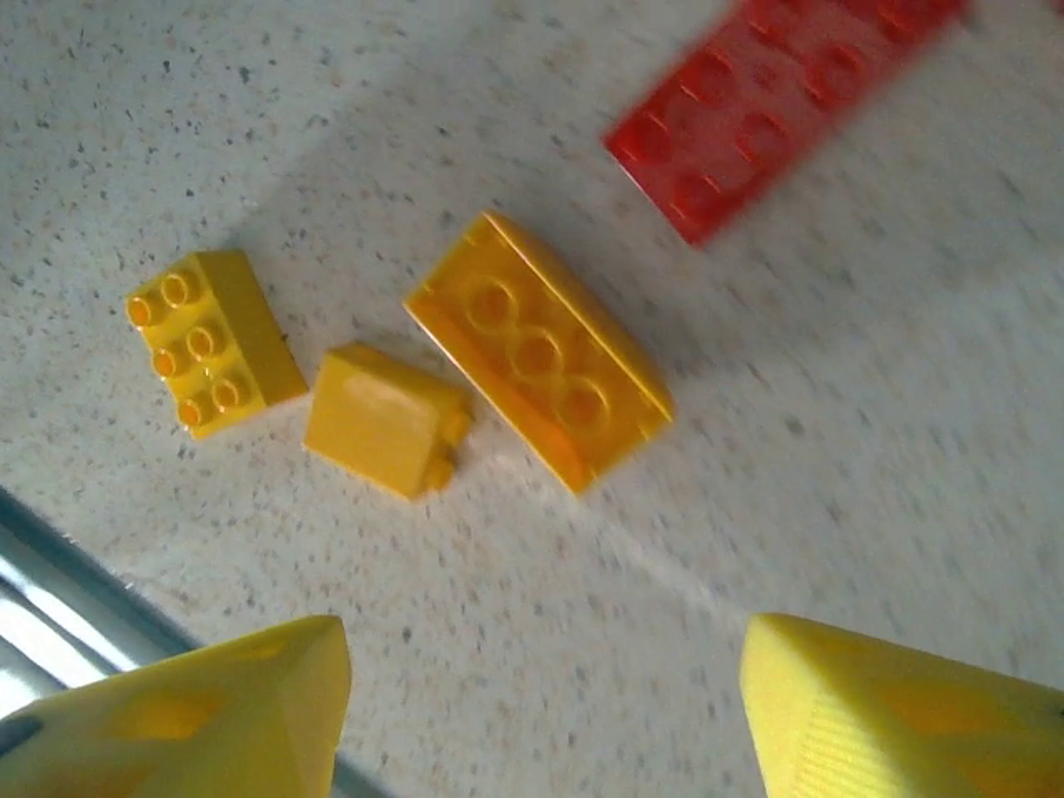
<question>Does a tool sliding straight from the red brick at pixel (782, 100) to the small yellow brick at pixel (384, 421) move toward the image's right edge?
[A] yes
[B] no</question>
<answer>[B]</answer>
<question>If this photo were flipped top to bottom, would the small yellow brick at pixel (384, 421) appear to the left or right of the red brick at pixel (782, 100)?
[A] right
[B] left</question>
<answer>[B]</answer>
<question>If the studded yellow brick at pixel (218, 341) gets towed away from the middle of the image, which side goes first, right or left?
[A] left
[B] right</question>
<answer>[A]</answer>
<question>Looking from the camera, where would a wedge on the long orange brick at pixel (536, 349) stop it from drifting sideways into the studded yellow brick at pixel (218, 341), left or right?
[A] left
[B] right</question>
<answer>[A]</answer>
